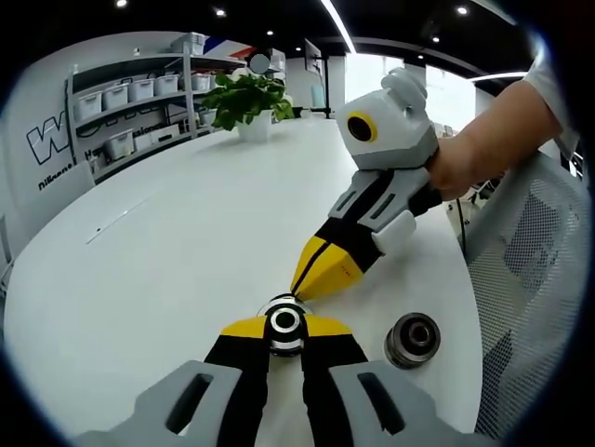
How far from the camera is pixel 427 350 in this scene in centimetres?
9.1

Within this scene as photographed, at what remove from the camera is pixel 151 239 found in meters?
0.23

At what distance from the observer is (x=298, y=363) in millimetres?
111

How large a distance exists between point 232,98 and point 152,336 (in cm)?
73.1

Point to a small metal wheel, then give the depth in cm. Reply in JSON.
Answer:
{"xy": [285, 319], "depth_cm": 12.4}

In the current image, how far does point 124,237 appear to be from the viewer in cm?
23.0

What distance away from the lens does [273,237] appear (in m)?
0.23

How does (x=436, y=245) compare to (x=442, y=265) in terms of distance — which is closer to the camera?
(x=442, y=265)

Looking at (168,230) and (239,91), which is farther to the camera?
(239,91)

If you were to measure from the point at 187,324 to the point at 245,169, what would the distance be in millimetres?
371

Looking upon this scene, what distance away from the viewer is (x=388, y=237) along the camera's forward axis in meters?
0.12

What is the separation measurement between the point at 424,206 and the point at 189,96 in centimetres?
253.4

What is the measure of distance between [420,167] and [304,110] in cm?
189.7

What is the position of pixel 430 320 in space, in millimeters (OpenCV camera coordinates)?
(102, 70, 107)

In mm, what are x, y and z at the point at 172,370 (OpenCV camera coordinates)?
(-90, 107, 97)

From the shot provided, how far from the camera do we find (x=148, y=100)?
1.25 metres

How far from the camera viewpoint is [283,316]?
0.407 ft
